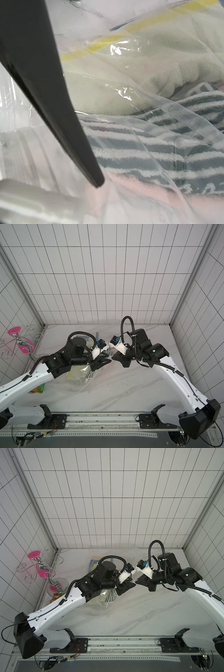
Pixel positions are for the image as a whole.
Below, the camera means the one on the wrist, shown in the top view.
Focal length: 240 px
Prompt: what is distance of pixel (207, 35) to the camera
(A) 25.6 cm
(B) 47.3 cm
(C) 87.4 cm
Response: B

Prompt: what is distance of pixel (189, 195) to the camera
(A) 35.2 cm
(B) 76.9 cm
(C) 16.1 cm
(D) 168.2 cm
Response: A

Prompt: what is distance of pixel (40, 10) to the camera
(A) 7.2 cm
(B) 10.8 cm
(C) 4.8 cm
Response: A

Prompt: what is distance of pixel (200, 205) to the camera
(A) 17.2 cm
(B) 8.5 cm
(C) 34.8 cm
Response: C

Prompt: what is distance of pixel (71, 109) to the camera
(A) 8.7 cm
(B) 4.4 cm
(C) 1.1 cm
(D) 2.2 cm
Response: A

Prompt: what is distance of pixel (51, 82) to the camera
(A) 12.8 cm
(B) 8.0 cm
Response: B

